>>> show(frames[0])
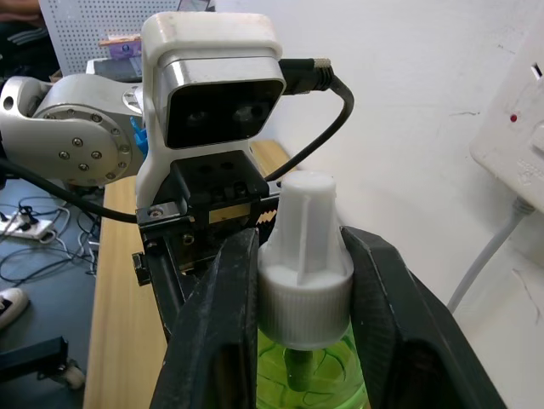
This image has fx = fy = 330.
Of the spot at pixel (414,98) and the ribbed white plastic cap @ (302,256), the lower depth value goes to the ribbed white plastic cap @ (302,256).
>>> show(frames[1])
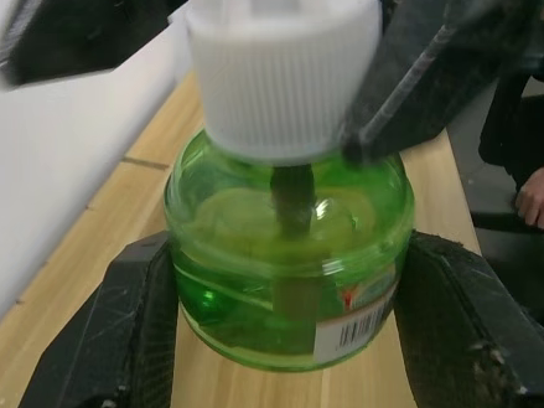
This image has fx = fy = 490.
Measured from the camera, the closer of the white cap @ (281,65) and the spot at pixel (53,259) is the white cap @ (281,65).
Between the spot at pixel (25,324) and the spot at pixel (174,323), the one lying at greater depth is the spot at pixel (25,324).
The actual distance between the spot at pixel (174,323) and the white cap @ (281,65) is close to 4.8 cm.
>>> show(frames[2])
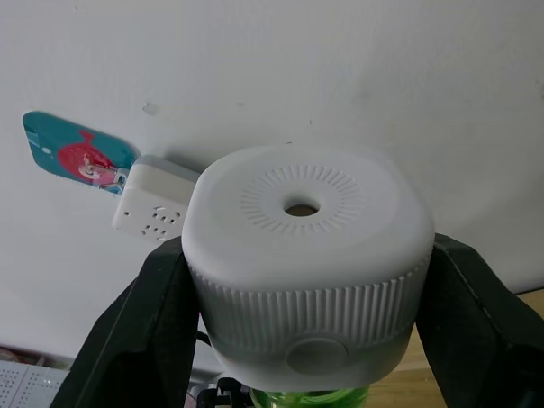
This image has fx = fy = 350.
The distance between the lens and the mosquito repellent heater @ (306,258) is 6.6 cm.
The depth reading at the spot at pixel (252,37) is 16.6 cm.
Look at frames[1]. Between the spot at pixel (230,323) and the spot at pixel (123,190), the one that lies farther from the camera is the spot at pixel (123,190).
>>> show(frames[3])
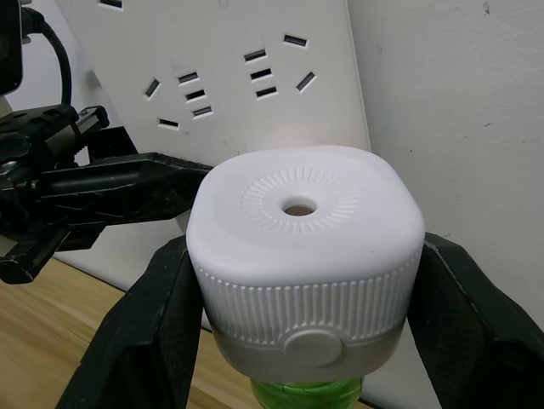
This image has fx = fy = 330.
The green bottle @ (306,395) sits 9.3 cm from the camera.
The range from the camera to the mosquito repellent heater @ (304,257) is 6.7 cm.
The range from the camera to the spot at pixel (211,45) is 10.2 cm.
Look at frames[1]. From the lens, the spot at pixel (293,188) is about 7.1 cm away.
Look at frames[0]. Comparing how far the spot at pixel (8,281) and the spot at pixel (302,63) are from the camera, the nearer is the spot at pixel (302,63).
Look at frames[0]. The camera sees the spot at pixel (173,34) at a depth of 10.0 cm.
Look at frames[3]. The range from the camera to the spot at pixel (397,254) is 6.8 cm.
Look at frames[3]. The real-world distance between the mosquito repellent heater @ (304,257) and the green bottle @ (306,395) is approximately 5.2 cm.
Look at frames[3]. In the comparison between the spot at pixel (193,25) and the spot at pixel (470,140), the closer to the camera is the spot at pixel (193,25).
